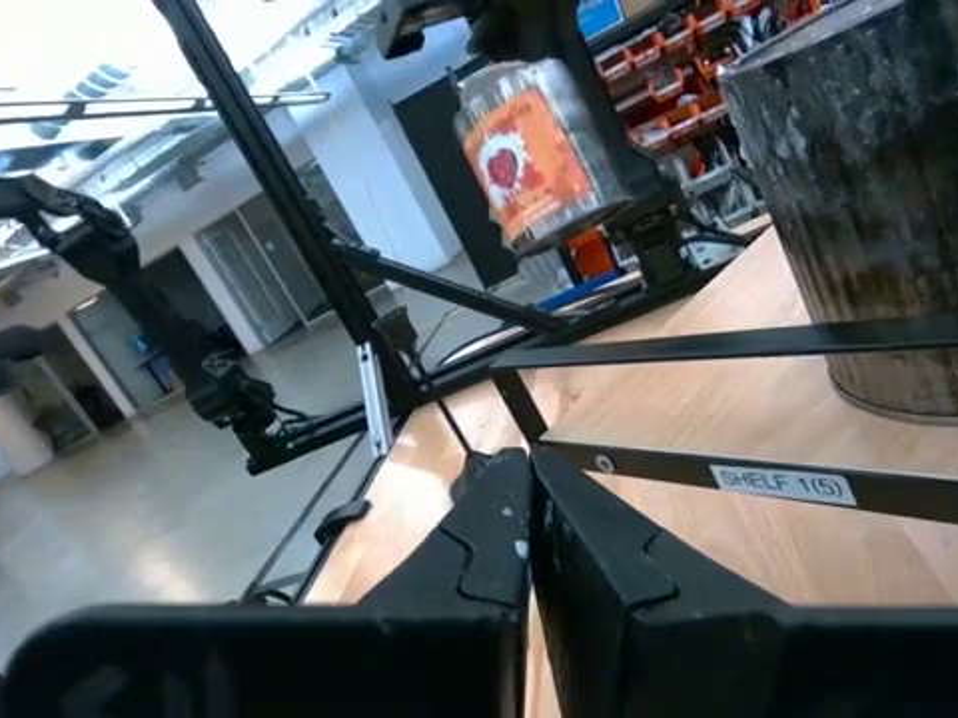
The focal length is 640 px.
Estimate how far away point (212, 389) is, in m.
0.892
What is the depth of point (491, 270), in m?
4.423
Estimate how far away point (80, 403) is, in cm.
507.2
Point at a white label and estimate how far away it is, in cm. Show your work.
Position in the image: (783, 481)
Edge pixels: (712, 474), (851, 491)
Apparent span = √((851 - 712)² + (491 - 474)²) = 140 px
Actual span ≈ 3.4 cm
Depth = focal length · actual span / apparent span = 640 · 3.4 / 140 = 15.5 cm
